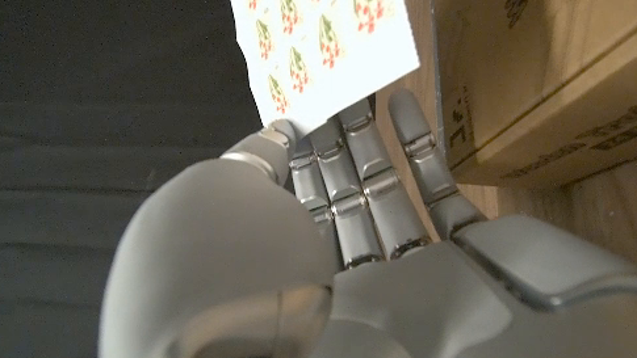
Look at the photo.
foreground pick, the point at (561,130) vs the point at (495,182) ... the point at (561,130)
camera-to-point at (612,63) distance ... 86 millimeters
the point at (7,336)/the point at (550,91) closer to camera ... the point at (550,91)
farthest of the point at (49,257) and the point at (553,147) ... the point at (49,257)
